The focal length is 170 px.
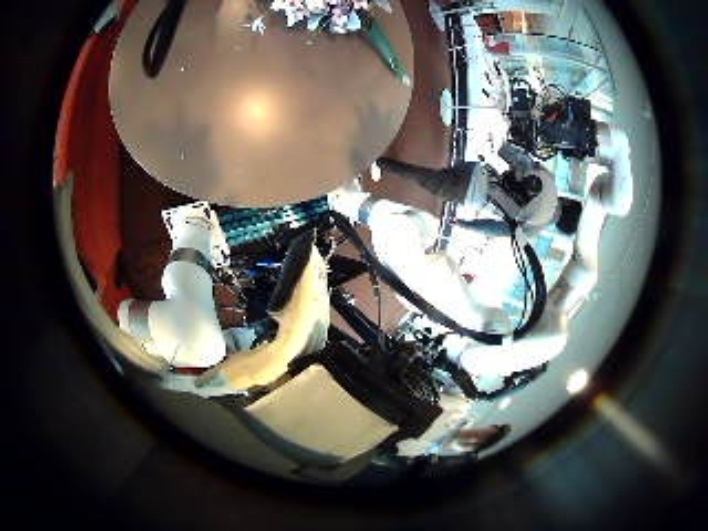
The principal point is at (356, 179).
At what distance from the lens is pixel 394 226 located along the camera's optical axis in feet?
1.077

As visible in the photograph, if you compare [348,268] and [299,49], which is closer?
[299,49]

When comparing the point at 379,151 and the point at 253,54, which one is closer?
the point at 253,54

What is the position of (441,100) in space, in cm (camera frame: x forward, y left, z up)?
(222.6, -128.3, 120.6)

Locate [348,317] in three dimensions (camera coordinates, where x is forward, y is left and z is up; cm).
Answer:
(59.2, 3.6, -59.2)

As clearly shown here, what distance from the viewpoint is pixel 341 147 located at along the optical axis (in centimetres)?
43.1

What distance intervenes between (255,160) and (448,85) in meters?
3.052

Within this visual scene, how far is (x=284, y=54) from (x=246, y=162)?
24.2cm

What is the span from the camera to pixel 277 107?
309 millimetres

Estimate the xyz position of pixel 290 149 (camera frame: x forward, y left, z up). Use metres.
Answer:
(0.349, 0.144, 0.067)

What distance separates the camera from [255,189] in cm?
31.7

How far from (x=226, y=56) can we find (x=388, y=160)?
146.1 cm

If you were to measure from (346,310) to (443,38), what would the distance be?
3648 millimetres

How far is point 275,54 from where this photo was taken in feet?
0.894

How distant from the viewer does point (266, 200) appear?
0.336 m

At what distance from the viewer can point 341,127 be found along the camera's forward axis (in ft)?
1.372

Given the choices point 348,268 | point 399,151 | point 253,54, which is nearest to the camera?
point 253,54

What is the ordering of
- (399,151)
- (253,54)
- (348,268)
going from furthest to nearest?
(399,151)
(348,268)
(253,54)

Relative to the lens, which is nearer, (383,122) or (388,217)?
(388,217)

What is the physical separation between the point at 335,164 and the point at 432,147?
2.212 m

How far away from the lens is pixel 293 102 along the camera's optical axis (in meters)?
0.327

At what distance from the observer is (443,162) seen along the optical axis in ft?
8.601

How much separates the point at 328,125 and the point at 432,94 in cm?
223.8
